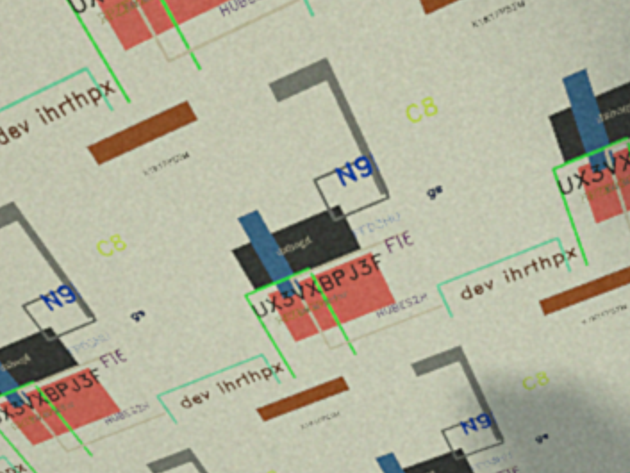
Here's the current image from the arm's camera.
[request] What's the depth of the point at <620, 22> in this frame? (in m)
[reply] roughly 0.144 metres
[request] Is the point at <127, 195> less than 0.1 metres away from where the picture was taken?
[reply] no
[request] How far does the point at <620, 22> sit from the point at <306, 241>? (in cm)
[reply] roughly 7.1 centimetres
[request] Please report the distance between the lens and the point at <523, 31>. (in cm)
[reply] roughly 14.5 centimetres
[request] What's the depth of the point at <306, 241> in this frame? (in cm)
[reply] roughly 16.5 centimetres
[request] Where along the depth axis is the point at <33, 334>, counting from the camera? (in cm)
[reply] roughly 17.7 centimetres
